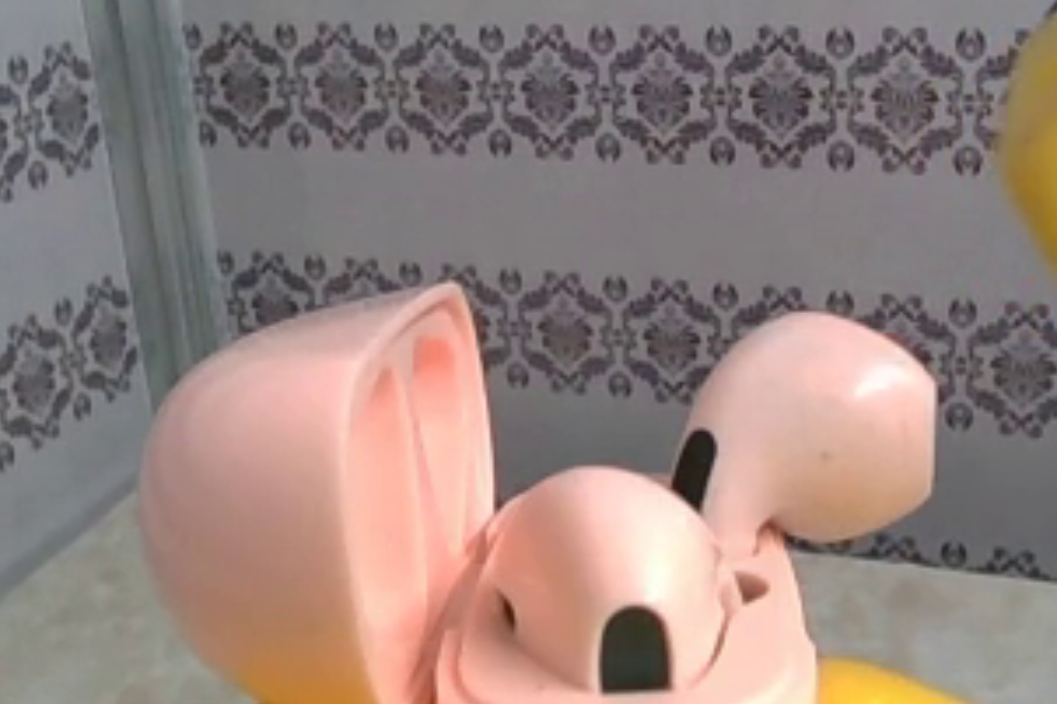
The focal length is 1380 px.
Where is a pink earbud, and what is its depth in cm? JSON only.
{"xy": [810, 422], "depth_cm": 9.0}
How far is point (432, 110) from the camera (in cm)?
72.5
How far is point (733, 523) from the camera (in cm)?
8.7
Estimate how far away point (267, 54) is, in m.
0.746
